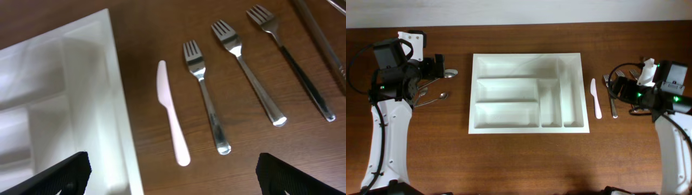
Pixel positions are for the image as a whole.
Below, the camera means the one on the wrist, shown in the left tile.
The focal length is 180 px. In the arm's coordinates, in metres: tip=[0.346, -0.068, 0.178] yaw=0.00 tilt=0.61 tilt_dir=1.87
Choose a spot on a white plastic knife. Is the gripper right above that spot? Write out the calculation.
White plastic knife: pixel (172, 110)
Spot straight below the gripper: (196, 137)
Error right in the image ≈ -0.037 m
Error up in the image ≈ 0.041 m
Image right, in the arm's axes = (cos(yaw), sin(yaw)) = (cos(0.00), sin(0.00)) = (1.000, 0.000)
Image up, in the arm's axes = (-sin(yaw), cos(yaw)) = (0.000, 1.000)
Move = error right * image right + error up * image up = -0.037 * (1.000, 0.000) + 0.041 * (0.000, 1.000) = (-0.037, 0.041) m
Goal = tip + move = (0.346, -0.068) + (-0.037, 0.041) = (0.309, -0.027) m
Length of the move = sqrt((-0.037)^2 + 0.041^2) = 0.055 m
Lined up (within 0.02 m)? 0.055 >= 0.02, so no
